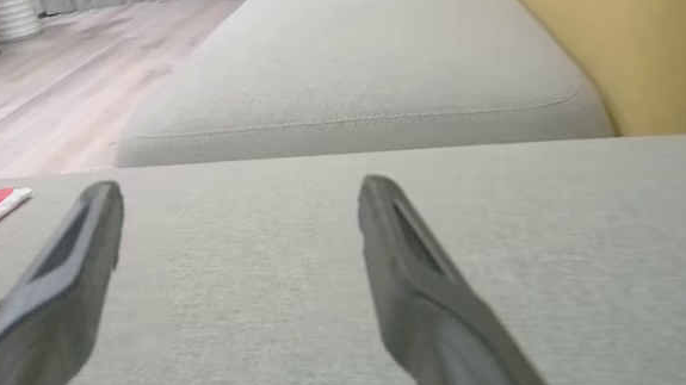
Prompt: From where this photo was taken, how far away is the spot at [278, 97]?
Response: Estimated at 67.3 centimeters.

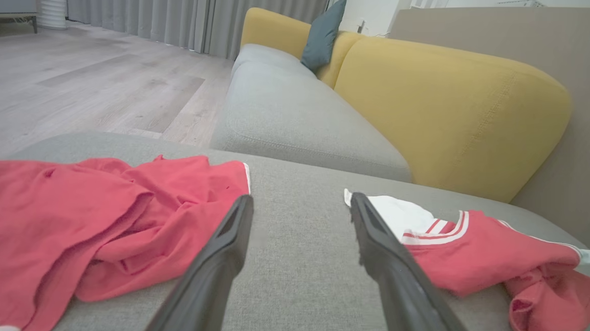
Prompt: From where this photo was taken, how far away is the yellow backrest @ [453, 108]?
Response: Estimated at 67.6 centimeters.

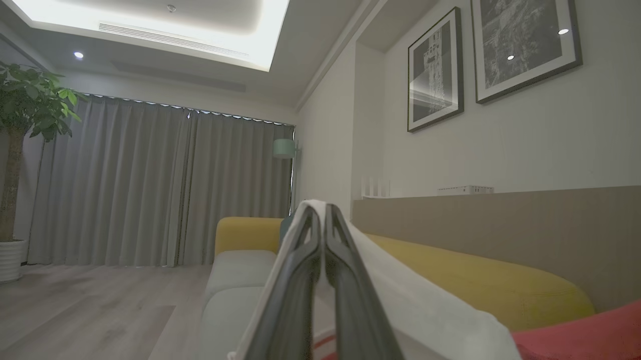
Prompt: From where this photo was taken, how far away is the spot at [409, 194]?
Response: Estimated at 162.0 centimeters.

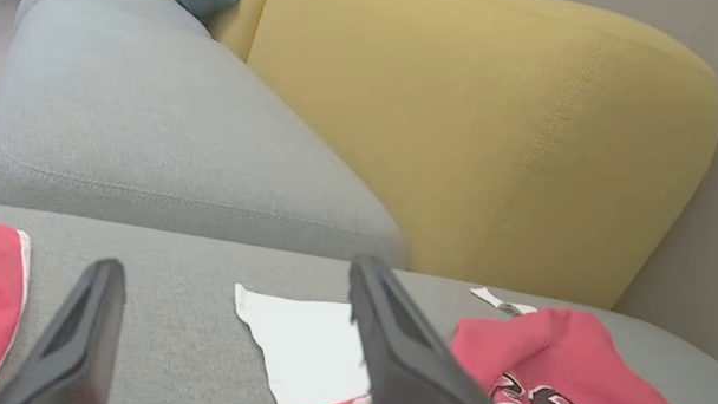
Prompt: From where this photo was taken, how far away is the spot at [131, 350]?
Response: Estimated at 29.7 centimeters.

